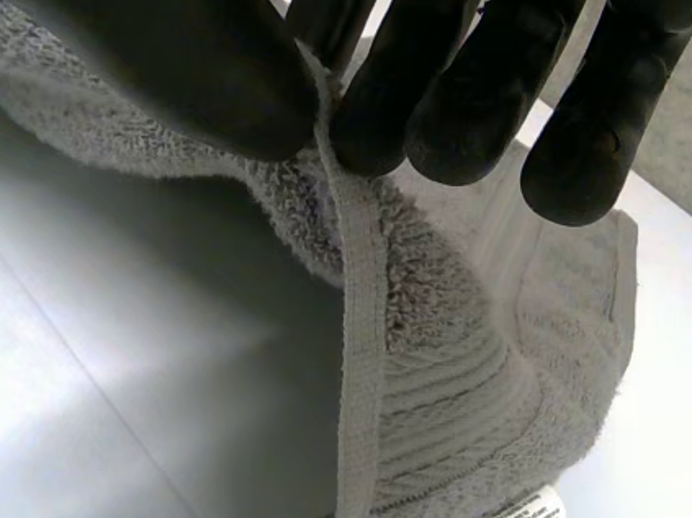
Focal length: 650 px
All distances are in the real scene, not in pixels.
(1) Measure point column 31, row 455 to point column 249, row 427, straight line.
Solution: Roughly 6 cm.
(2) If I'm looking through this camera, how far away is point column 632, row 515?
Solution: Roughly 27 cm.
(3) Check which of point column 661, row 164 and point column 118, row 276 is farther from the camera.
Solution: Point column 661, row 164.
